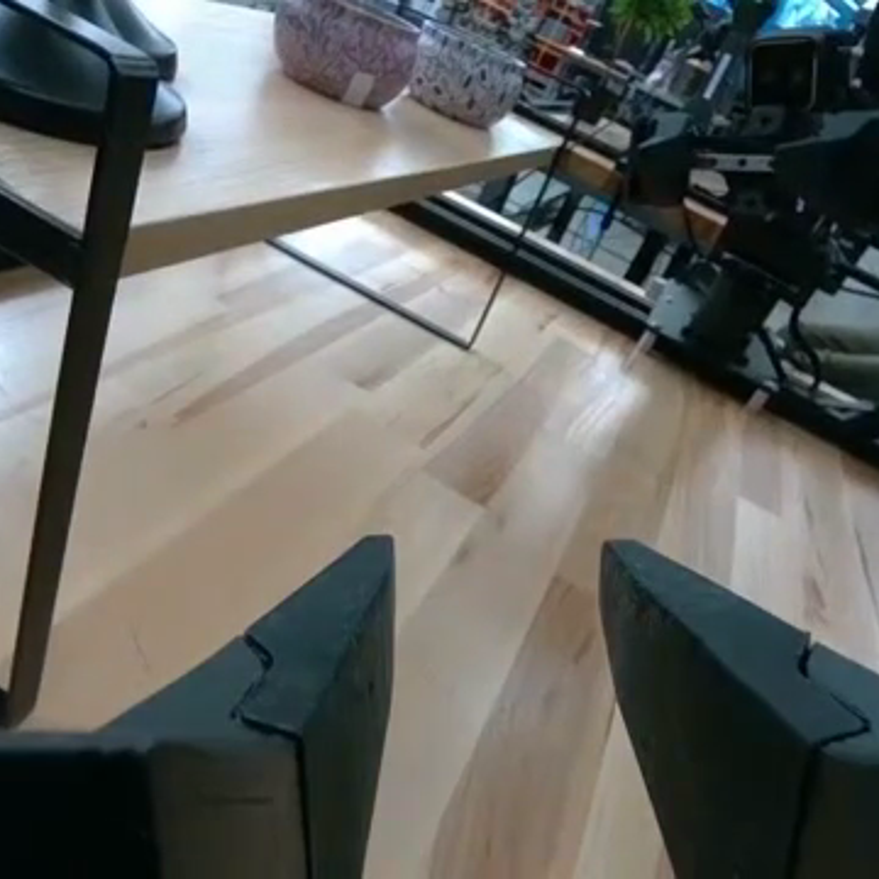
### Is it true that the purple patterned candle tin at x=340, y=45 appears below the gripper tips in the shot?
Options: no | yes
no

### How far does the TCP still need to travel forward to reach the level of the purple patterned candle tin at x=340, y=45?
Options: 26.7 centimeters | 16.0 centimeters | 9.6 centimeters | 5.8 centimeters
26.7 centimeters

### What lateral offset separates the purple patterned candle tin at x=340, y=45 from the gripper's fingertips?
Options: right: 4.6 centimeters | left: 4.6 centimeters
left: 4.6 centimeters

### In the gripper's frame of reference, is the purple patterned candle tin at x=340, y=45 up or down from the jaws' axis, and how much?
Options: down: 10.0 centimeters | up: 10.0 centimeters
up: 10.0 centimeters

